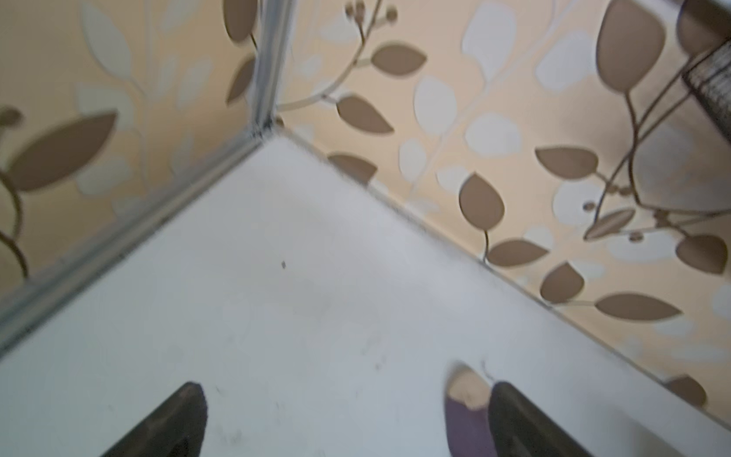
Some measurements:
Operator: How far into the scene is the surface at (110,83), counting from the camera? Give it in centimetres.
Robot: 27.3cm.
Operator: Find the real distance, not the image one, between the surface at (670,88) and the surface at (537,437). Give it in centimetres.
Robot: 47.8cm.
Operator: Estimate how far from the lens the surface at (567,323) is. Give it in centimetres.
Robot: 59.2cm.
Operator: The surface at (191,130) and the surface at (537,437): which one is nearer to the camera?
Robot: The surface at (537,437).
Operator: Range to the surface at (470,302)? Give it in centimetres.
Robot: 50.2cm.
Operator: Looking at this photo, is the surface at (670,88) or the surface at (550,433) farther from where the picture was taken?
Robot: The surface at (670,88).
